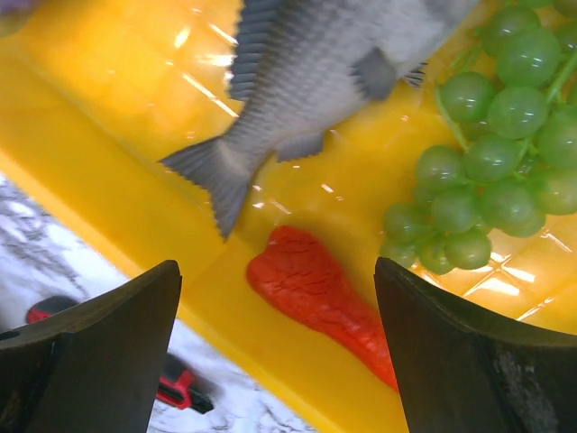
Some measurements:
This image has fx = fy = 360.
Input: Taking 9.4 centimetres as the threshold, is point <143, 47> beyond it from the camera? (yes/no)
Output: yes
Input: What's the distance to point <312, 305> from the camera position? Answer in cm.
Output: 17.3 centimetres
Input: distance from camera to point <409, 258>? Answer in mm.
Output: 167 millimetres
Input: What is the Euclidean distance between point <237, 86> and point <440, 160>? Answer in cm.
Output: 9.6 centimetres
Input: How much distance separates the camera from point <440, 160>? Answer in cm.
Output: 13.9 centimetres
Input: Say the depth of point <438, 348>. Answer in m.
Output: 0.084 metres
